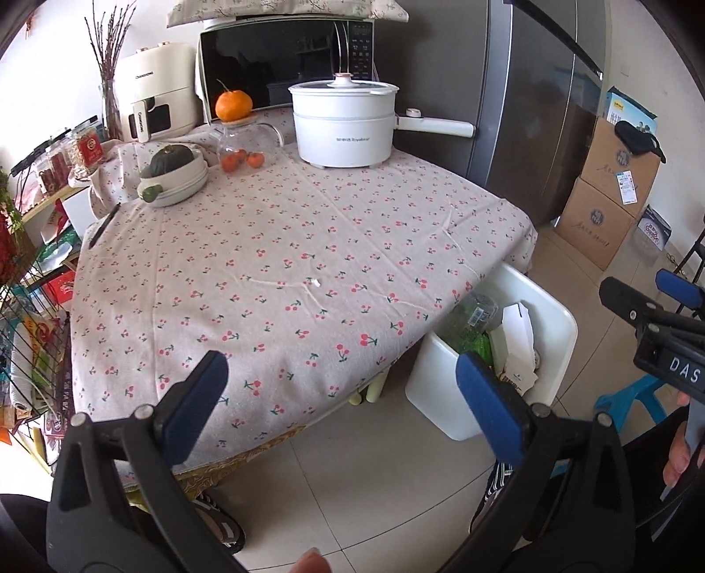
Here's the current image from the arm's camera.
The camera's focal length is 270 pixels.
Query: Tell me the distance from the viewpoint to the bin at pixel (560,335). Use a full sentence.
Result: Along the camera's viewing axis, the bin at pixel (560,335) is 34.7 centimetres out.
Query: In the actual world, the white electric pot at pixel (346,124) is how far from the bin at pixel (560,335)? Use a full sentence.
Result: A straight line from the white electric pot at pixel (346,124) to the bin at pixel (560,335) would be 55.1 centimetres long.
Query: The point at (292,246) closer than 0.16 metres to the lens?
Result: no
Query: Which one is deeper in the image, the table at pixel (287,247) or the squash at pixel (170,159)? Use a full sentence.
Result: Comparing the squash at pixel (170,159) with the table at pixel (287,247), the object at greater depth is the squash.
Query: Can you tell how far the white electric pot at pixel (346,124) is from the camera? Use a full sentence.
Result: From where the picture was taken, the white electric pot at pixel (346,124) is about 45.9 centimetres away.
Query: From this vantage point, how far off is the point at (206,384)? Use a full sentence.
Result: The point at (206,384) lies at roughly 8.8 centimetres from the camera.
